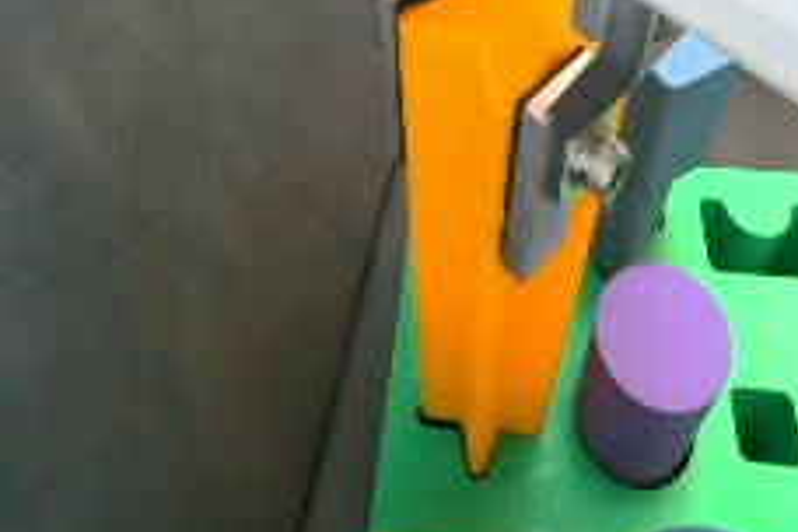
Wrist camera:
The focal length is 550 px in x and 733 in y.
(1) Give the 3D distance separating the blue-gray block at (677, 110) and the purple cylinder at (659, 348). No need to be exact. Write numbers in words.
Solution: Seven centimetres
